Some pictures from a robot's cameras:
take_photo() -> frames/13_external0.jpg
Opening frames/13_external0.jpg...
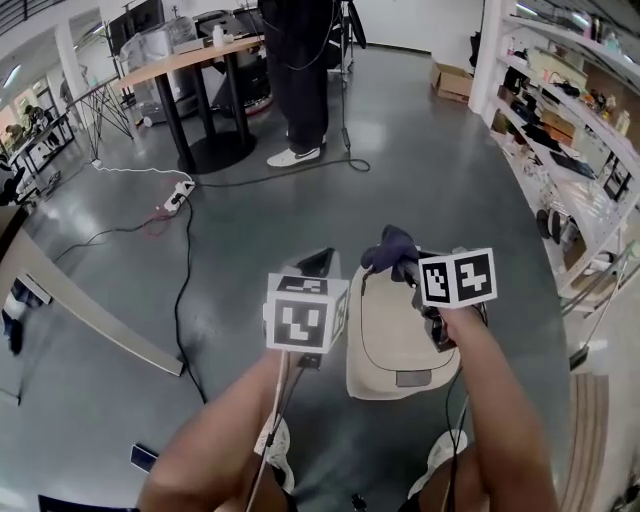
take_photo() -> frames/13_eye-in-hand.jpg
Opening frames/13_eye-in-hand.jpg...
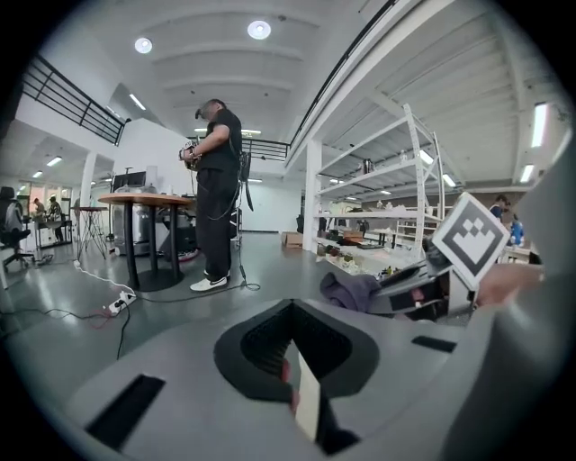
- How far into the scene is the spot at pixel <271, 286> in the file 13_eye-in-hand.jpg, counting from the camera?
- Around 1195 mm
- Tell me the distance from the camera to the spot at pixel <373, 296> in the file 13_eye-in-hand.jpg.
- Around 153 mm
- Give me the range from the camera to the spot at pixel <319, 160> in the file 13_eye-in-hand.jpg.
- Around 2596 mm
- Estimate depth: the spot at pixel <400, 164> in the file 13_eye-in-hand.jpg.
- Around 905 mm
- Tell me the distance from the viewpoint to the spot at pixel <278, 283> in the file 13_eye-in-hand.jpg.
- Around 1275 mm
